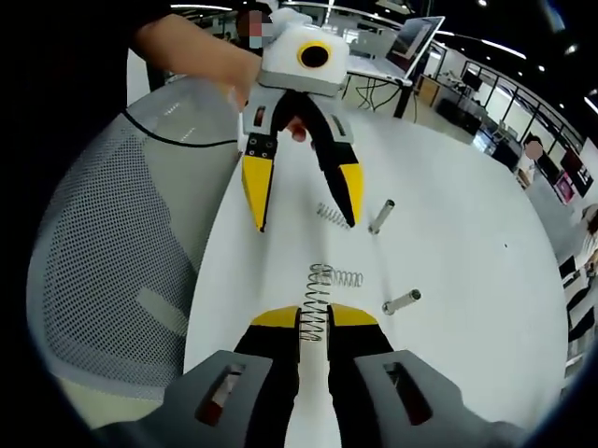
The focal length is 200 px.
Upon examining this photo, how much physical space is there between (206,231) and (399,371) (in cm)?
27.3

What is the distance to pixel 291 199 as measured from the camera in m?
0.279

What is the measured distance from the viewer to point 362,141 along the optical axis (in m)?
0.413

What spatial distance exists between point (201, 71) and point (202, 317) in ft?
0.994

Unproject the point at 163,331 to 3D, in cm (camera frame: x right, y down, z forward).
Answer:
(-15.8, 12.2, 14.7)

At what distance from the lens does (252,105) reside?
13.7cm

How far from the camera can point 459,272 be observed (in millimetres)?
234

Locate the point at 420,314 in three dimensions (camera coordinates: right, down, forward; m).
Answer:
(0.139, 0.115, 0.194)

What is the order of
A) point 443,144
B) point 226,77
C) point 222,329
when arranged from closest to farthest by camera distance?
point 222,329
point 226,77
point 443,144

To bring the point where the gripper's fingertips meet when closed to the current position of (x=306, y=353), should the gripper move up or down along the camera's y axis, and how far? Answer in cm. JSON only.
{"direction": "down", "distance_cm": 6.8}

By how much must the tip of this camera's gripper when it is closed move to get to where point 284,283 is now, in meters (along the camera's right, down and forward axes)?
(-0.029, 0.006, 0.079)

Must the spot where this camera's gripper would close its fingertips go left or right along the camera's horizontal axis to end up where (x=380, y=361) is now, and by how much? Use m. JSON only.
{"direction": "right", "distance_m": 0.020}

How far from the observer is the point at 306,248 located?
0.234 m

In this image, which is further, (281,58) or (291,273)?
(291,273)

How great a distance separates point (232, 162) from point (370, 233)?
0.842ft

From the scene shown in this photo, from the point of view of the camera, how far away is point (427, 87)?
3233mm

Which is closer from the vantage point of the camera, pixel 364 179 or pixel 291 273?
pixel 291 273

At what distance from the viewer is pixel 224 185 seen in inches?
11.90

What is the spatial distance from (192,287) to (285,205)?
0.547 feet

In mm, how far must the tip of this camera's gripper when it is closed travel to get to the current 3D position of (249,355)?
74

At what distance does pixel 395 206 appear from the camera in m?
0.297

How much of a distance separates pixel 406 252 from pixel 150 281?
0.318 metres

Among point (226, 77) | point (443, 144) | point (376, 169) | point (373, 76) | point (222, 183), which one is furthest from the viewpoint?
point (443, 144)

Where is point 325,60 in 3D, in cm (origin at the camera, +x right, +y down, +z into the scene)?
(1.5, -12.9, 12.1)

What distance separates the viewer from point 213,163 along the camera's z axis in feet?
0.915

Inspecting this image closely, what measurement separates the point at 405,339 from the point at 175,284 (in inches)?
10.78

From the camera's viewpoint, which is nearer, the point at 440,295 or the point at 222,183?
the point at 440,295
